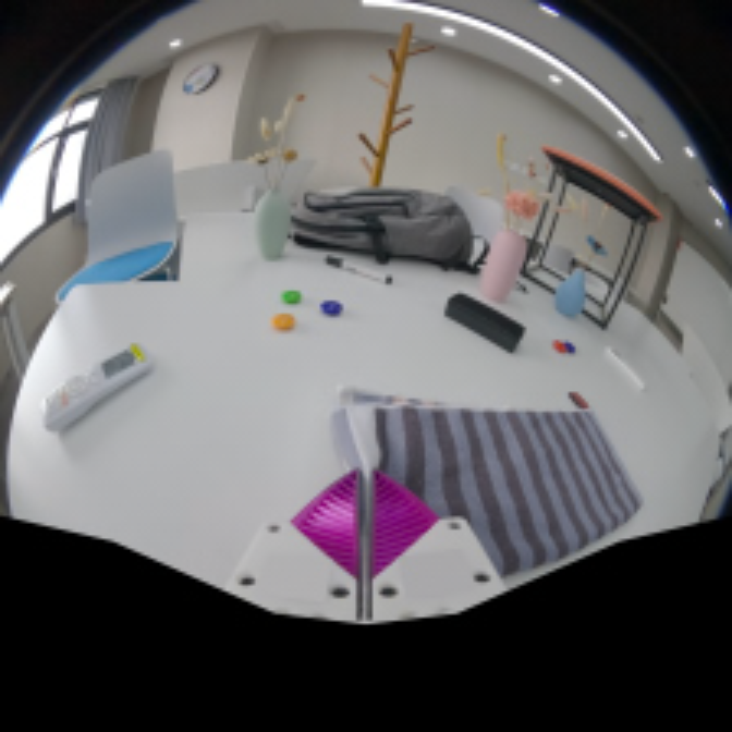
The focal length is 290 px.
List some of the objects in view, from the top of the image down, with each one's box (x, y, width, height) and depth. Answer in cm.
- blue white chair: [444, 186, 59, 62]; 144.4 cm
- gray backpack: [291, 190, 196, 84]; 55.2 cm
- green vase: [255, 190, 36, 71]; 46.9 cm
- pink vase: [480, 229, 46, 72]; 48.8 cm
- blue vase: [556, 268, 29, 49]; 57.4 cm
- black rectangular case: [444, 294, 82, 59]; 39.6 cm
- blue round object: [320, 301, 23, 16]; 38.1 cm
- orange round object: [271, 314, 23, 16]; 33.7 cm
- striped cloth: [373, 405, 267, 170]; 20.5 cm

